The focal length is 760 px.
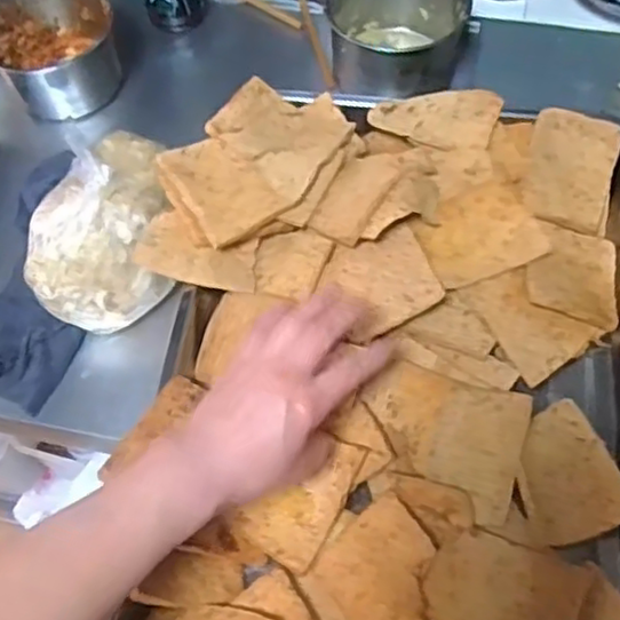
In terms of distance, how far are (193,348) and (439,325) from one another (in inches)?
8.30

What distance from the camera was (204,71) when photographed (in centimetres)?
103.9

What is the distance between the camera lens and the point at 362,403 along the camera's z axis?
580mm

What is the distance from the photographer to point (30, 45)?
949 millimetres

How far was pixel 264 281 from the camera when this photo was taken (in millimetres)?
665

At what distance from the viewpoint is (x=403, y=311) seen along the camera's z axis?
61.7cm

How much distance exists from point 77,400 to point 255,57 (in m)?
0.565

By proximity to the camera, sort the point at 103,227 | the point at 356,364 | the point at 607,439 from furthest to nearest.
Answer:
the point at 103,227 > the point at 607,439 > the point at 356,364

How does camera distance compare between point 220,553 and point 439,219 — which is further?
point 439,219

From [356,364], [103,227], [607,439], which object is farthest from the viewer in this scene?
[103,227]

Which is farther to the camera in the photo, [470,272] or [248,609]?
[470,272]

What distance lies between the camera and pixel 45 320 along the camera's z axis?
0.762 metres

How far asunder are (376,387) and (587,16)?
627 mm

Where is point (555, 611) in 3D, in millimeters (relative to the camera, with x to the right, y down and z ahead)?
(174, 213, 528)

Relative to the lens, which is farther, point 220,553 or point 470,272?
point 470,272

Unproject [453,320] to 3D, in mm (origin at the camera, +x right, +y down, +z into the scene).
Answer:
(122, 10, 644)

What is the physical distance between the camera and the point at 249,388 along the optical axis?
1.632 feet

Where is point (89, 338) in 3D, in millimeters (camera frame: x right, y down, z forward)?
(-221, 29, 764)

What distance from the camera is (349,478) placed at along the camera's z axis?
571 mm

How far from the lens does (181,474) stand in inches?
17.61

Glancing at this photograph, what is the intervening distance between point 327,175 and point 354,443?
25.1 cm

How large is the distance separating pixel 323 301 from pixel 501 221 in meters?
0.215

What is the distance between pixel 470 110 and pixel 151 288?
348 millimetres
